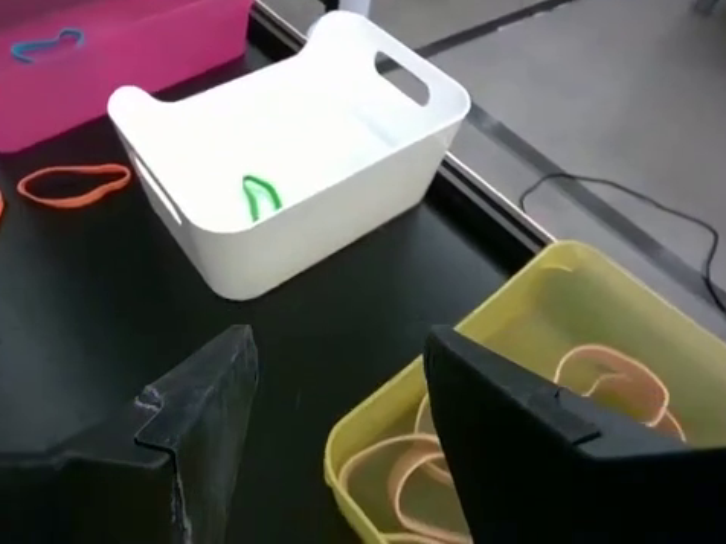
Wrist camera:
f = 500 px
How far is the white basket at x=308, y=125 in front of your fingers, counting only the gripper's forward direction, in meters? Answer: 0.300 m.
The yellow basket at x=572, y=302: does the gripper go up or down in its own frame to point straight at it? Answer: Down.
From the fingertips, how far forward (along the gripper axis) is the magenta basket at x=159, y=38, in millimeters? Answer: 334 mm.
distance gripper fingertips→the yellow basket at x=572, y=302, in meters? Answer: 0.220 m.
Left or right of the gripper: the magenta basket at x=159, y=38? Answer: Left.
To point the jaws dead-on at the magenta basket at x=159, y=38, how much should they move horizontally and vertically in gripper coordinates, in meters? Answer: 0.124 m left, 0.087 m up.
